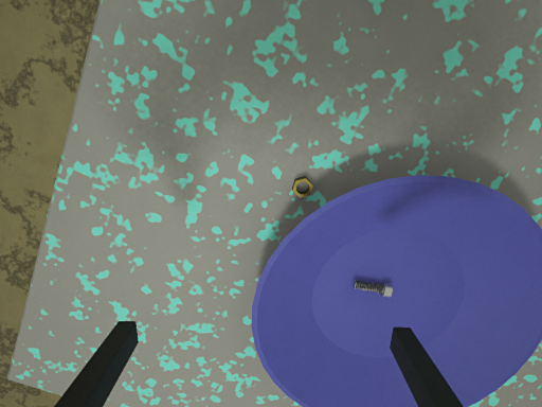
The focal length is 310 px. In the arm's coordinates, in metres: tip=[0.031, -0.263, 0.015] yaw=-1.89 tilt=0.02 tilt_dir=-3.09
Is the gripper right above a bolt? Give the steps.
Bolt: pixel (374, 287)
Where the gripper would land: (265, 266)
Offset right in the image: about 0.063 m
Offset up in the image: about -0.021 m
Image right, in the arm's axes = (cos(yaw), sin(yaw)) = (cos(-1.89), sin(-1.89)) = (-0.314, -0.949)
Image up, in the arm's axes = (-sin(yaw), cos(yaw)) = (0.949, -0.314)
Move = offset right * image right + offset up * image up = 0.063 * (-0.314, -0.949) + (-0.021) * (0.949, -0.314) = (-0.040, -0.053) m
New position = tip + move = (0.031, -0.263) + (-0.040, -0.053) = (-0.009, -0.316) m
Length of the move = sqrt((-0.040)^2 + (-0.053)^2) = 0.066 m
Lined up (within 0.02 m)? 0.066 >= 0.02, so no
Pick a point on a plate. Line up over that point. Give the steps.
Plate: pixel (437, 280)
Where the gripper would land: (265, 266)
Offset right in the image: about 0.102 m
Offset up in the image: about -0.020 m
Image right, in the arm's axes = (cos(yaw), sin(yaw)) = (cos(-1.89), sin(-1.89)) = (-0.314, -0.949)
Image up, in the arm's axes = (-sin(yaw), cos(yaw)) = (0.949, -0.314)
Move = offset right * image right + offset up * image up = 0.102 * (-0.314, -0.949) + (-0.020) * (0.949, -0.314) = (-0.051, -0.091) m
New position = tip + move = (0.031, -0.263) + (-0.051, -0.091) = (-0.020, -0.354) m
Length of the move = sqrt((-0.051)^2 + (-0.091)^2) = 0.104 m
Lined up before moving (within 0.02 m)? 0.104 >= 0.02, so no
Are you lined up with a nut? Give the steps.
Nut: pixel (305, 192)
Where the gripper would land: (265, 266)
Offset right in the image: about 0.021 m
Offset up in the image: about 0.033 m
Image right, in the arm's axes = (cos(yaw), sin(yaw)) = (cos(-1.89), sin(-1.89)) = (-0.314, -0.949)
Image up, in the arm's axes = (-sin(yaw), cos(yaw)) = (0.949, -0.314)
Move = offset right * image right + offset up * image up = 0.021 * (-0.314, -0.949) + 0.033 * (0.949, -0.314) = (0.025, -0.030) m
New position = tip + move = (0.031, -0.263) + (0.025, -0.030) = (0.056, -0.293) m
Length of the move = sqrt(0.025^2 + (-0.030)^2) = 0.039 m
Lined up (within 0.02 m)? 0.039 >= 0.02, so no
